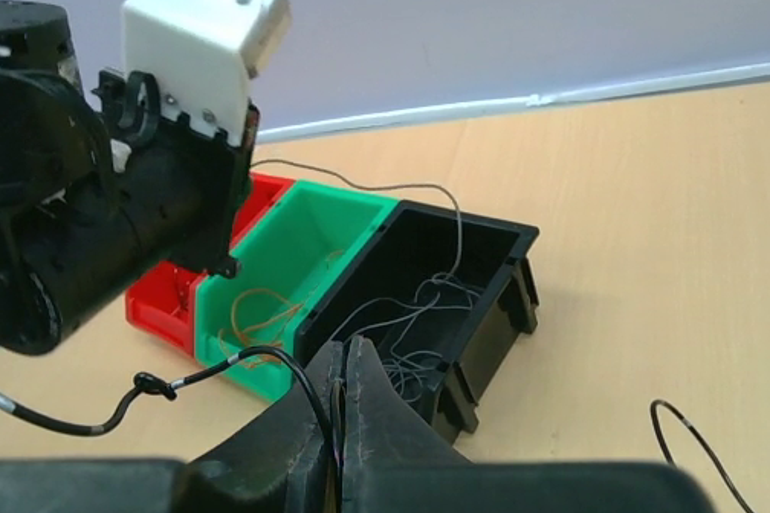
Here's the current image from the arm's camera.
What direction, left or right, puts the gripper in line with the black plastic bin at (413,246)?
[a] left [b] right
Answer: b
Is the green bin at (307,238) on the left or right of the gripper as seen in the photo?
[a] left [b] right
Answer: a
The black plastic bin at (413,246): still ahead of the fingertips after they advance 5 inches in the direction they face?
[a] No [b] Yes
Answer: b
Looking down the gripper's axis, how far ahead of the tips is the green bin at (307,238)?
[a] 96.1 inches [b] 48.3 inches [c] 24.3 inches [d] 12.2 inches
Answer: d
